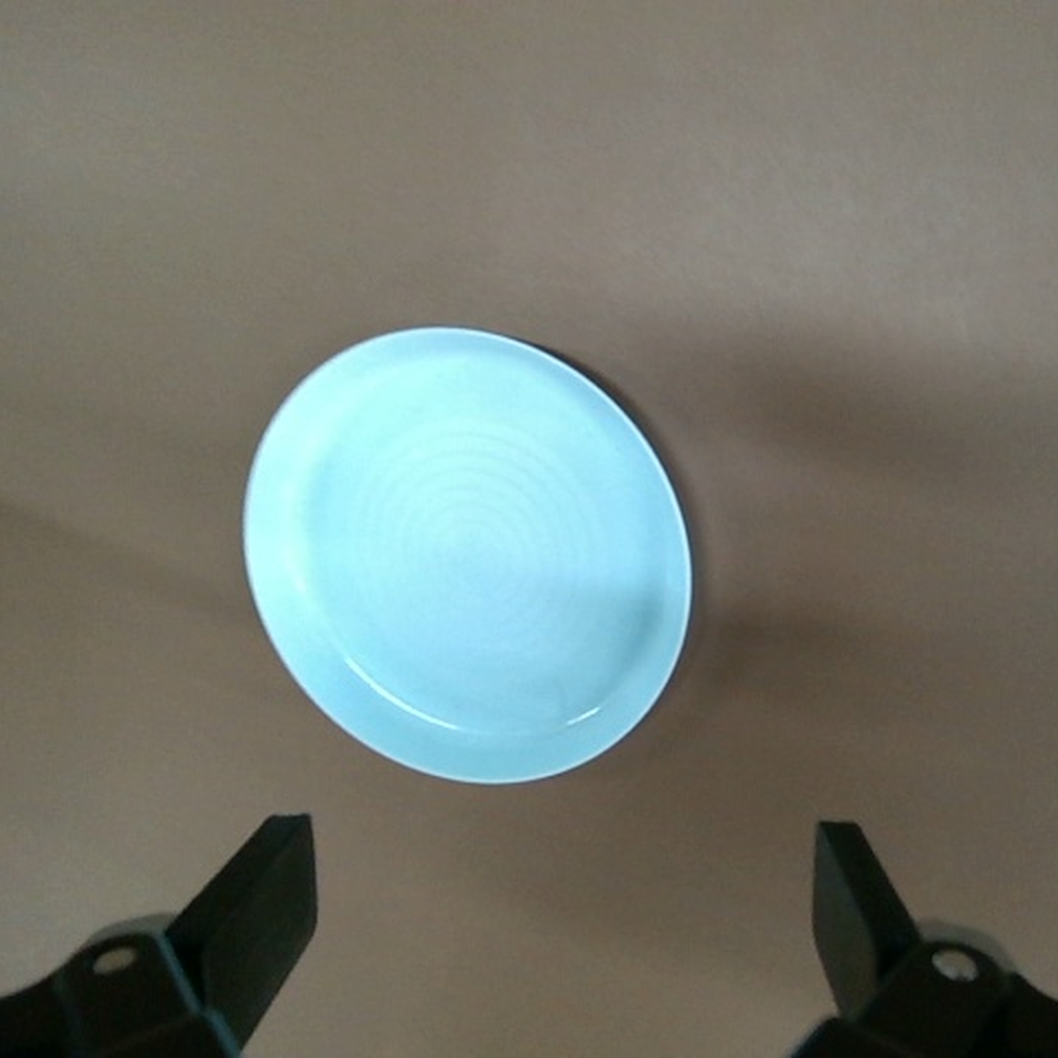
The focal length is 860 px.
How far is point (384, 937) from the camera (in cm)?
41.2
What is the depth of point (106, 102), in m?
0.33
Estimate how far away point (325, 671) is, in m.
0.36
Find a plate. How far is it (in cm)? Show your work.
Position in the image: (463, 534)
Endpoints: (468, 331), (468, 779)
Size in the image = 779 − 331 = 448 px
True size ≈ 18.4 cm
Distance from the camera = focal length × true size ÷ size in the image = 860 × 18.4 ÷ 448 = 35.3 cm
